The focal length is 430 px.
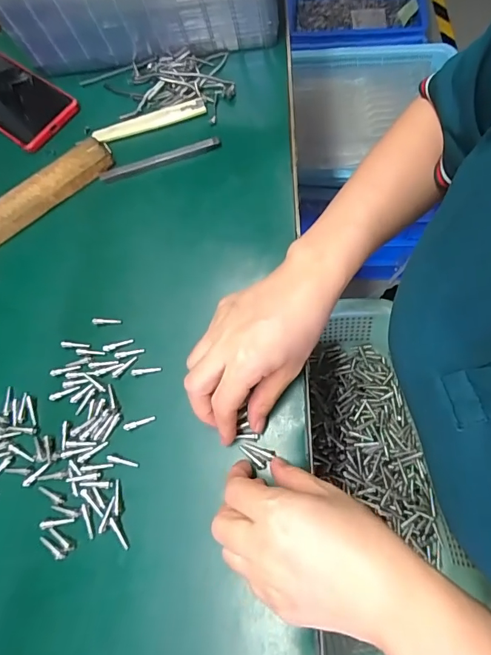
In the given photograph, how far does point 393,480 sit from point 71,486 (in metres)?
0.285

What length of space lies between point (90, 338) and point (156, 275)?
77mm

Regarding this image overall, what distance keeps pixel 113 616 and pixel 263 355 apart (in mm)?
208

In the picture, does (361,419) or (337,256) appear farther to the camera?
(361,419)

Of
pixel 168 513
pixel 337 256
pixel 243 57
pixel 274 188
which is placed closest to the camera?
pixel 337 256

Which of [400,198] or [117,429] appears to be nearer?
[400,198]

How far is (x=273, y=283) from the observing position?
1.029 ft

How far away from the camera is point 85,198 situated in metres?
0.432

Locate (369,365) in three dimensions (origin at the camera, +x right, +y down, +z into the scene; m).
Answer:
(0.141, 0.041, 0.483)

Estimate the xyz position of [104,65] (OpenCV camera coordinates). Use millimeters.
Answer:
(-158, -297, 480)

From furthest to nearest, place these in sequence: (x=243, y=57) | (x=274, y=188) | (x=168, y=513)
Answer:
(x=243, y=57)
(x=274, y=188)
(x=168, y=513)

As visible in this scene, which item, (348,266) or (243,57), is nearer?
(348,266)

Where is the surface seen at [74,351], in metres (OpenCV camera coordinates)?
(-0.143, 0.018, 0.387)

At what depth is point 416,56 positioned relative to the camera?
73.2 cm

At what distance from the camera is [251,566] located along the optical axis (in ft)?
0.882

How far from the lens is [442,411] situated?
8.51 inches

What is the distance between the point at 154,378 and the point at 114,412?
40 millimetres

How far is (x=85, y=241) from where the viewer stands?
16.46 inches

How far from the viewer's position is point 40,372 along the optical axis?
387 mm

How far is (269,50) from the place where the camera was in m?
0.459

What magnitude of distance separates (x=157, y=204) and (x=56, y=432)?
0.218 meters

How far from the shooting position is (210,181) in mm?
417

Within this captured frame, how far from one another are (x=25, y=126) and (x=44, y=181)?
288 millimetres
